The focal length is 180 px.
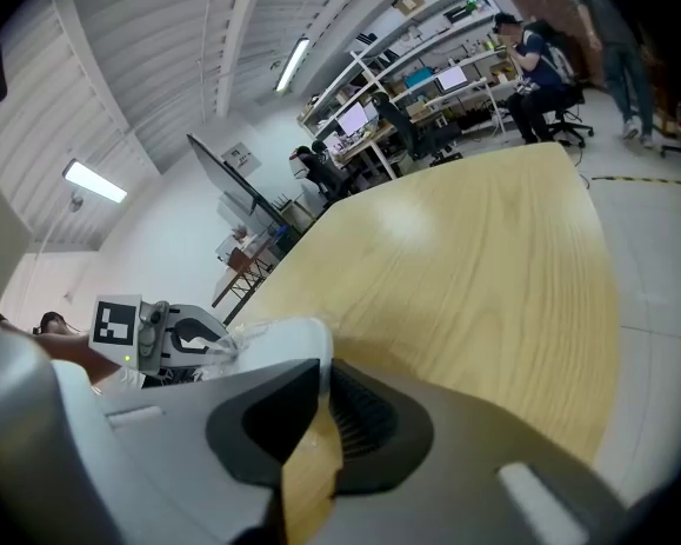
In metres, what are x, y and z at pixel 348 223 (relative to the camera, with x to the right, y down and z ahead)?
(0.019, -0.112, 0.395)

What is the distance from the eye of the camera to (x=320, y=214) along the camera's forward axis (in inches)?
143.05

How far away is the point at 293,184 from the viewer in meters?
3.204

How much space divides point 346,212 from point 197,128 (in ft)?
12.427

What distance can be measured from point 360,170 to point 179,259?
3.282 meters

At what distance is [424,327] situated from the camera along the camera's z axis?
0.448 feet

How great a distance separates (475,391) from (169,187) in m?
3.885

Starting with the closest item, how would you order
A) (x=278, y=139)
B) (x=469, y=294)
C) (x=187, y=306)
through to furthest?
(x=469, y=294) < (x=187, y=306) < (x=278, y=139)

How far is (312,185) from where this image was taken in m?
3.470

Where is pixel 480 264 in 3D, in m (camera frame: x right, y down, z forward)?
(0.125, -0.007, 0.137)

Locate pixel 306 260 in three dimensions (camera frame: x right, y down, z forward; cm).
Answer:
(-7.9, -2.7, 40.2)

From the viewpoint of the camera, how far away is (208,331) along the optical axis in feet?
0.686

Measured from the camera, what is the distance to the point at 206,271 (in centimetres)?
257.5

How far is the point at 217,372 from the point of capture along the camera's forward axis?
180 millimetres

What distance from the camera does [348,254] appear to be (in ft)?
0.975

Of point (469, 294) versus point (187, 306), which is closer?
point (469, 294)

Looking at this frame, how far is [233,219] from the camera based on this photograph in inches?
101.20

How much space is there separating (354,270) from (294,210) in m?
3.205

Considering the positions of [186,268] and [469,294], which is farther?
[186,268]

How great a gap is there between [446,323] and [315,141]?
10.333 feet

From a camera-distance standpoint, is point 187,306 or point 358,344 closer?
point 358,344

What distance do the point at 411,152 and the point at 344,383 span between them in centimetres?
212.9

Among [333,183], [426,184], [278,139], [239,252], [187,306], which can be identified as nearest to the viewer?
[187,306]
